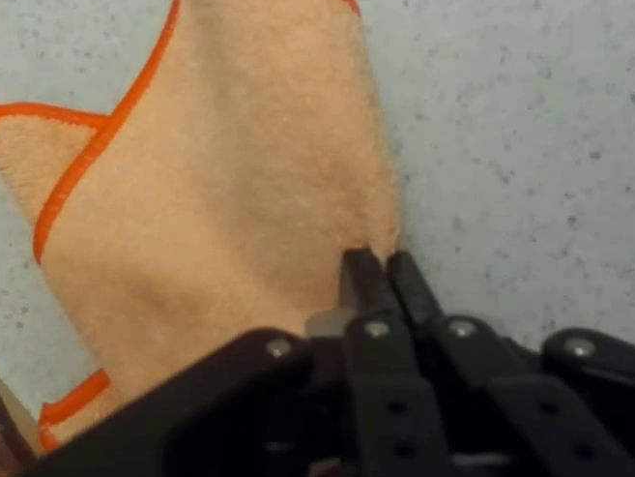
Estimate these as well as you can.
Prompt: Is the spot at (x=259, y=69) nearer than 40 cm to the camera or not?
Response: Yep.

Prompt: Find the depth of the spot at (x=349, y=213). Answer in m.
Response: Roughly 0.190 m from the viewpoint.

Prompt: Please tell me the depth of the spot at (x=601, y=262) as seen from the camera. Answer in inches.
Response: It's 8.2 in away.

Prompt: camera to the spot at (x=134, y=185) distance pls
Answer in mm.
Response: That's 206 mm.

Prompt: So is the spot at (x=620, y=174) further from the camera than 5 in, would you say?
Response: Yep.

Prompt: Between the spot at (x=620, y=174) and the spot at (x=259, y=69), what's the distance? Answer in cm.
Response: Estimated: 10.2 cm.

